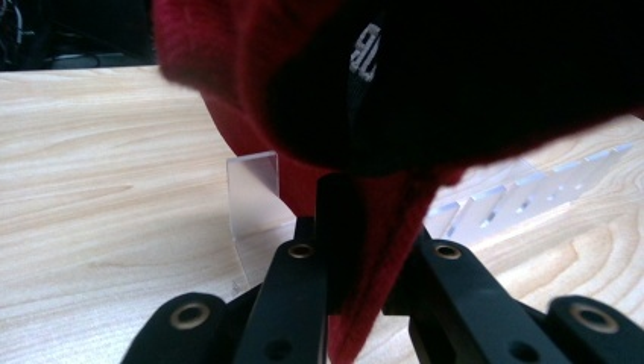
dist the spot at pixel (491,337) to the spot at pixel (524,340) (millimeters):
5
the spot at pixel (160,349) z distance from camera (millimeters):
49
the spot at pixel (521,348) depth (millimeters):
49
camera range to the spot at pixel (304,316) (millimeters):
55
